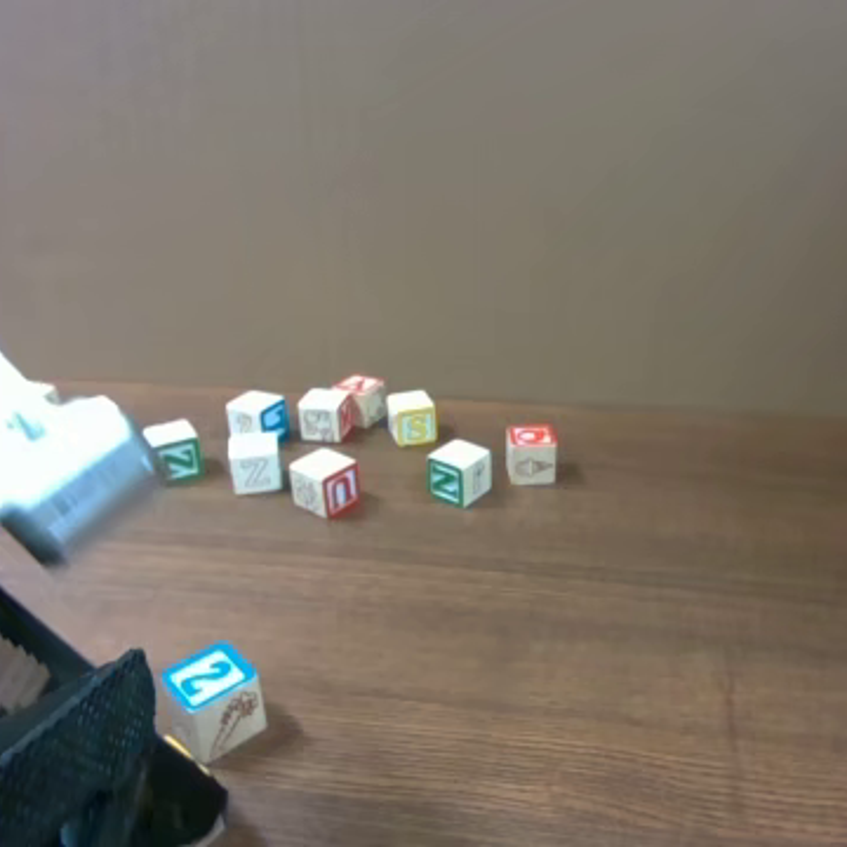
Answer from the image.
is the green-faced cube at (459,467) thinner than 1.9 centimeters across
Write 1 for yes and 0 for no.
0
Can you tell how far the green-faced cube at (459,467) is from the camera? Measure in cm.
Its depth is about 47.9 centimeters.
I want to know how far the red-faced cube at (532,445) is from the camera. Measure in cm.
Maybe 50.5 centimeters.
